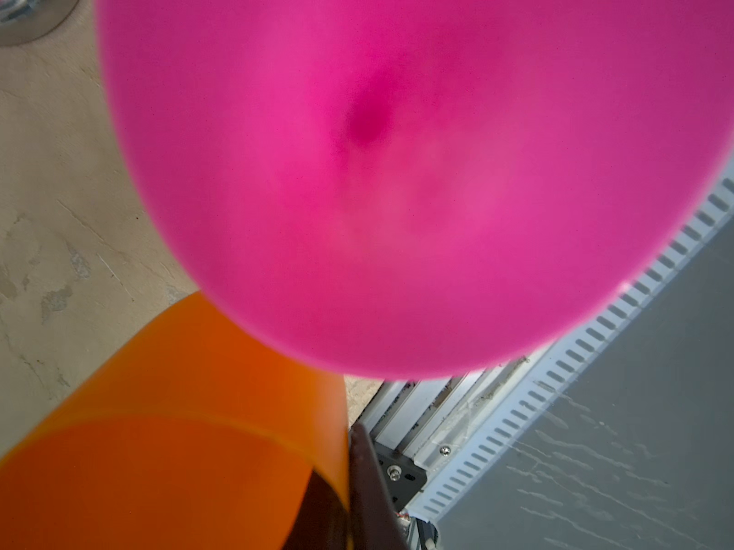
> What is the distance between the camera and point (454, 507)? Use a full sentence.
Point (454, 507) lies at roughly 31.6 cm from the camera.
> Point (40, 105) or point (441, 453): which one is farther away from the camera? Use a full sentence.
When point (40, 105) and point (441, 453) are compared by camera distance, the farther is point (441, 453).
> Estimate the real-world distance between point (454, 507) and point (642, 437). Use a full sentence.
As the crow flies, point (454, 507) to point (642, 437) is 17.7 cm.
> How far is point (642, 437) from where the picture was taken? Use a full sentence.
The photo places point (642, 437) at a depth of 29.1 cm.
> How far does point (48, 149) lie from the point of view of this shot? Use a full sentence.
From where the picture was taken, point (48, 149) is about 18.2 cm away.
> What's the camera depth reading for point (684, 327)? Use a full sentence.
The camera sees point (684, 327) at a depth of 25.2 cm.
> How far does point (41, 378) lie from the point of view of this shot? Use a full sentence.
The distance between the lens and point (41, 378) is 24.3 cm.
